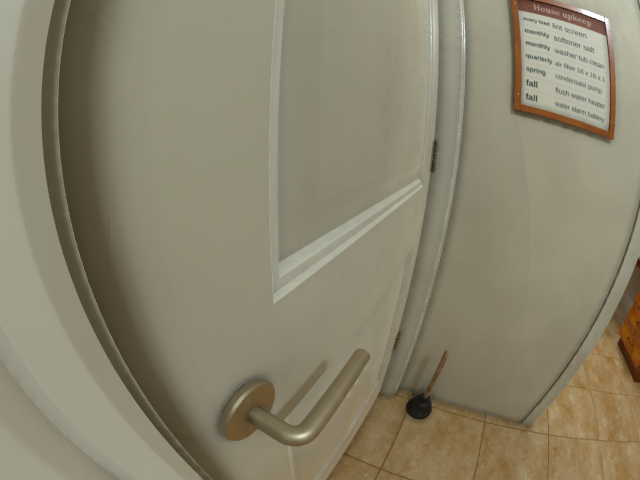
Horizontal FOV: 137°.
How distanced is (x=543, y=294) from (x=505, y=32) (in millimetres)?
918

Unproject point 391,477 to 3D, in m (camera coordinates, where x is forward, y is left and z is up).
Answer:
(0.755, -0.289, -0.961)

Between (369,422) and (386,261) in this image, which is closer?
(386,261)

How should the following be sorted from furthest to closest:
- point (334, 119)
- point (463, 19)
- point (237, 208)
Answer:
1. point (463, 19)
2. point (334, 119)
3. point (237, 208)

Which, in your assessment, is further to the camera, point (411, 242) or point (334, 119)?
point (411, 242)

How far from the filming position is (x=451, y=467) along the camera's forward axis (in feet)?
2.470

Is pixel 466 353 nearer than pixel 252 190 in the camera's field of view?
No

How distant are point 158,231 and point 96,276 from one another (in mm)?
34

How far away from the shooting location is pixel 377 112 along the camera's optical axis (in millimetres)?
292

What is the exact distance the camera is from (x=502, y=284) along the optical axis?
0.812m

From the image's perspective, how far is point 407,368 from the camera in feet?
3.770

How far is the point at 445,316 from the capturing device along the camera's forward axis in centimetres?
97.2

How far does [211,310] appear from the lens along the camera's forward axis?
5.51 inches

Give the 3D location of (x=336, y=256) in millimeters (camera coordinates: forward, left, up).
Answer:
(274, -17, -17)

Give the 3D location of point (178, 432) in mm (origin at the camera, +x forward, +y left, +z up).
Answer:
(126, 92, -126)

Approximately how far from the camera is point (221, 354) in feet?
0.504

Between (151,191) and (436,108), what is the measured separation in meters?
0.820

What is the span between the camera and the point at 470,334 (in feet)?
3.058

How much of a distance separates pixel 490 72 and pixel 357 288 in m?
0.817

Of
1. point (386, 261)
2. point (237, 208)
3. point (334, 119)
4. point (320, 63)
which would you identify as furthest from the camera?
point (386, 261)

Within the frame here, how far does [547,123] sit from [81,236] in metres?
1.015

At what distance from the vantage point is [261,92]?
5.18 inches

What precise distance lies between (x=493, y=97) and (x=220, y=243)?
2.988 feet
